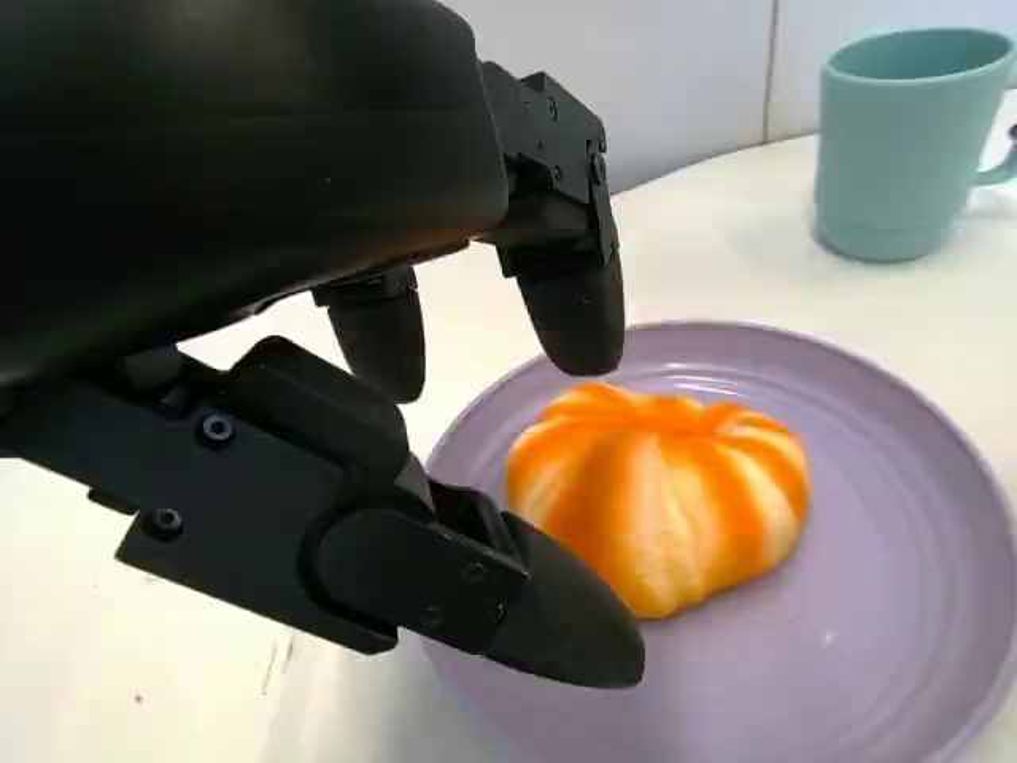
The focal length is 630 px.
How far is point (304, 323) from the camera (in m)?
0.407
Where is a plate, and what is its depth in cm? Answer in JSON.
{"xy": [890, 638], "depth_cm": 19.2}
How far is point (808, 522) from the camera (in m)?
0.229
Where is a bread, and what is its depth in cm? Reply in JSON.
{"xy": [668, 495], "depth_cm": 19.5}
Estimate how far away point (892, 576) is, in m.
0.206
